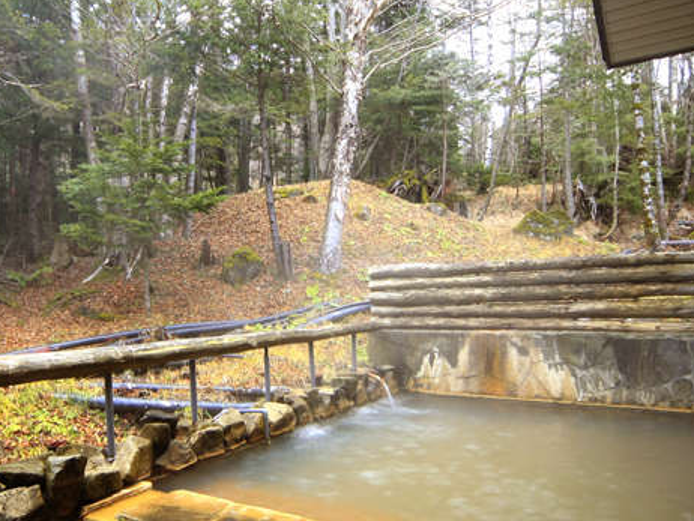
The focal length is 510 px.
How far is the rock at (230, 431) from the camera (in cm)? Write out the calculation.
Edges: (222, 411), (239, 444)
Real span: about 31.0 cm
Apparent span = sqrt((239 - 222)^2 + (444 - 411)^2) = 37 px
Distance = focal length * real span / apparent span = 510 * 31.0 / 37 = 427.3 cm
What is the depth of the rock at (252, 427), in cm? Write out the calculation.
Edges: (250, 412), (257, 441)
Real span: about 25.3 cm
Apparent span = sqrt((257 - 250)^2 + (441 - 412)^2) = 30 px
Distance = focal length * real span / apparent span = 510 * 25.3 / 30 = 430.1 cm
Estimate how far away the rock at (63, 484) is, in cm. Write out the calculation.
Edges: (65, 454), (64, 515)
Real span: about 33.2 cm
Apparent span = sqrt((65 - 64)^2 + (515 - 454)^2) = 61 px
Distance = focal length * real span / apparent span = 510 * 33.2 / 61 = 277.6 cm
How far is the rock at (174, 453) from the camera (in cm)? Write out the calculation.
Edges: (156, 460), (197, 460)
Real span: about 29.7 cm
Apparent span = 197 - 156 = 41 px
Distance = focal length * real span / apparent span = 510 * 29.7 / 41 = 369.4 cm
